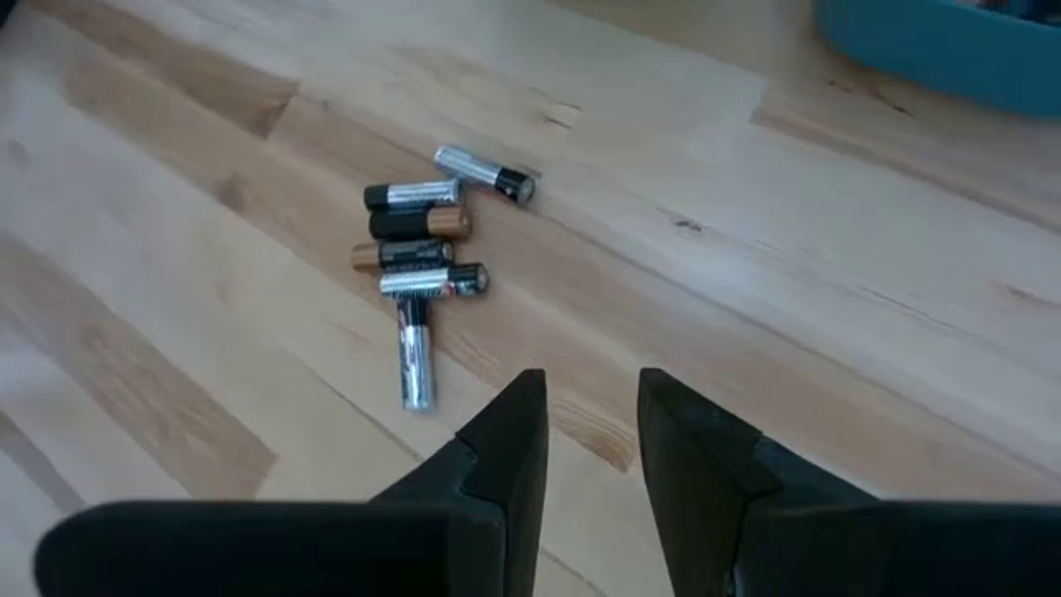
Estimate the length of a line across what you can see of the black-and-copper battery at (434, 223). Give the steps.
Actual size ≈ 5.0 cm
Edge pixels: (370, 225), (471, 222)
Size in pixels = sqrt((471 - 370)^2 + (225 - 222)^2) = 101 px
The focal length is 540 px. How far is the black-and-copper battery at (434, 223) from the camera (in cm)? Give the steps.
Distance = focal length * actual size / size in pixels = 540 * 5.0 / 101 = 26.7 cm
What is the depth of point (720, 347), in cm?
21.4
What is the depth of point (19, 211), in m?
0.36
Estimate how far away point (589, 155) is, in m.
0.25
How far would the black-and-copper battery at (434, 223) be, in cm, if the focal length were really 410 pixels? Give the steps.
Distance = focal length * actual size / size in pixels = 410 * 5.0 / 101 = 20.3 cm
